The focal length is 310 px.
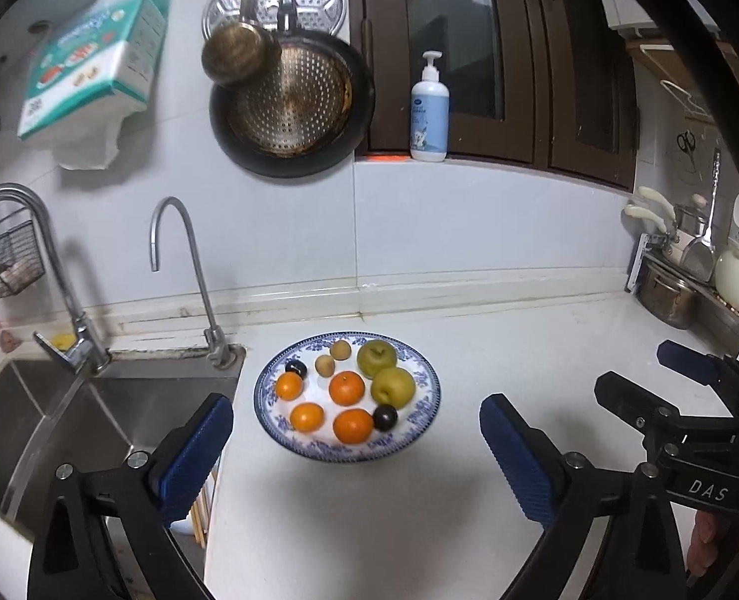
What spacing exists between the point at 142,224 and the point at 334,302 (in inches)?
14.17

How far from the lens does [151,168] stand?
35.6 centimetres

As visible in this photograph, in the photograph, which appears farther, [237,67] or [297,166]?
[297,166]

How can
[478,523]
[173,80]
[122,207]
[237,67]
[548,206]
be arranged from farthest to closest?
[548,206] > [122,207] > [173,80] > [237,67] > [478,523]

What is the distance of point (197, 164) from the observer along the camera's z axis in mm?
373

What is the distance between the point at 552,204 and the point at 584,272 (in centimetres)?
20.5

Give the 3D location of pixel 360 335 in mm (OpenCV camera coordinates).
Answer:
(-14, 52, 446)

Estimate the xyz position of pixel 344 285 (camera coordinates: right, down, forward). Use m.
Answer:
(-0.042, -0.024, 0.509)

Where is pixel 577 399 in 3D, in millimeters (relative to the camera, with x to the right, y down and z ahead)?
(282, 131, 327)

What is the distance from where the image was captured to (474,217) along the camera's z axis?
48.6cm

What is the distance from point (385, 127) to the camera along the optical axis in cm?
45.8

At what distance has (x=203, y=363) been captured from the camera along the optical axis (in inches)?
16.65

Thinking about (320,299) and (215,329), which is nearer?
(215,329)

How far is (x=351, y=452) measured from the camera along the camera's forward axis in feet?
0.889

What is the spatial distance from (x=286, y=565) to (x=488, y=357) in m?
0.368

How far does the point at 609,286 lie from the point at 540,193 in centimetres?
35.3

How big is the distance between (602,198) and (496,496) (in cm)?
62.8

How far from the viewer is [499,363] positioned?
40.4 centimetres

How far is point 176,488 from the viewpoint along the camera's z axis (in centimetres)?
6.0

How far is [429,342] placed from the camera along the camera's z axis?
45.3 cm

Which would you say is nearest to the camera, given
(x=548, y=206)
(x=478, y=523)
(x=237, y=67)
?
(x=478, y=523)

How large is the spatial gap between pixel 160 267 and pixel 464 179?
0.529 meters

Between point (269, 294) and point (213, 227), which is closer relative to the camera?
point (213, 227)
